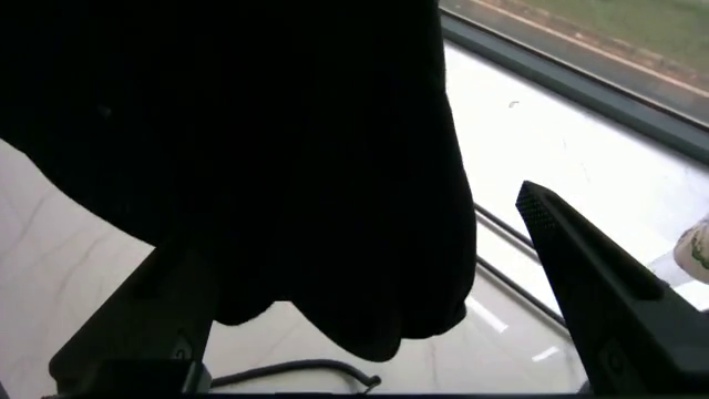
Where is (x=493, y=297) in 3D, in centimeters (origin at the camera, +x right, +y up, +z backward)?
(36.2, -25.8, -92.4)

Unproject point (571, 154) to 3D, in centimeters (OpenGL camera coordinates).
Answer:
(69.1, 13.6, -113.4)

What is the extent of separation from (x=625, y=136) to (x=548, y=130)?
233mm

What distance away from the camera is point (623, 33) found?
1.061 meters

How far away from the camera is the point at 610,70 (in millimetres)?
1142

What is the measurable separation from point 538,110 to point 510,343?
0.793 meters

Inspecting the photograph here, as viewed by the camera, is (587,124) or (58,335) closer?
(58,335)

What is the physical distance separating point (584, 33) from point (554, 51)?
0.368ft

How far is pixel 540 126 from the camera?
1197 millimetres

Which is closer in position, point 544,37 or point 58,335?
point 58,335

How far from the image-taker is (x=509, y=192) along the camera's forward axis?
1.064 metres

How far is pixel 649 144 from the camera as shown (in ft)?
3.690

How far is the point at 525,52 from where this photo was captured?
4.247 feet

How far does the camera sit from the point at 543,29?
3.991ft

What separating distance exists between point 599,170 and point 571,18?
49.5 cm

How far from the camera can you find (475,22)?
139.1 cm

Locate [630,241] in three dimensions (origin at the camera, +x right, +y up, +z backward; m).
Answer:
(0.758, -0.120, -0.970)

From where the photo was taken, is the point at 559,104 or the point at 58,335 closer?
the point at 58,335

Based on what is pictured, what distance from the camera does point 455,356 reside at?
856mm

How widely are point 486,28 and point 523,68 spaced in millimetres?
229

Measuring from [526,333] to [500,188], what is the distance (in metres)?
0.409
